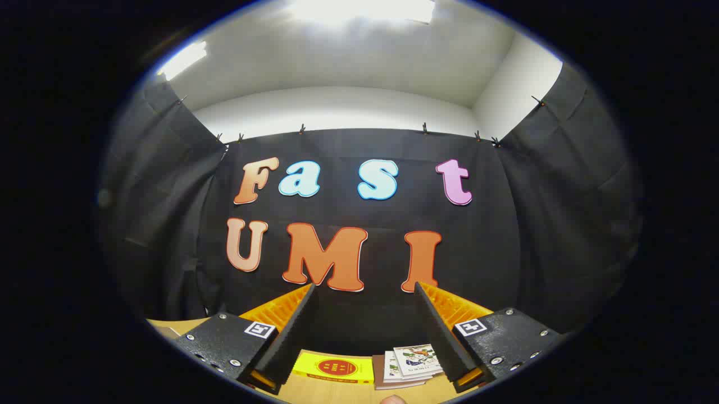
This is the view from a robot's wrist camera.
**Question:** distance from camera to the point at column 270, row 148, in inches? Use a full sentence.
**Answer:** The depth of the point at column 270, row 148 is 45.2 in.

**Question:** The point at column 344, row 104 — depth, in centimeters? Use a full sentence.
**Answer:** The point at column 344, row 104 has a depth from the camera of 197.7 cm.

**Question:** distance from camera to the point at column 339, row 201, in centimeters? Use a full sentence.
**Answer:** The distance from the camera to the point at column 339, row 201 is 87.2 cm.

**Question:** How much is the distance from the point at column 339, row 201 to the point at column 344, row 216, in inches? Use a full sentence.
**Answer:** Taking depth into account, the point at column 339, row 201 and the point at column 344, row 216 are 3.7 in apart.

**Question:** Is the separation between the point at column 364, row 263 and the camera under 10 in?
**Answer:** No.

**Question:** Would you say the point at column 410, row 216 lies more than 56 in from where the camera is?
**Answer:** No.

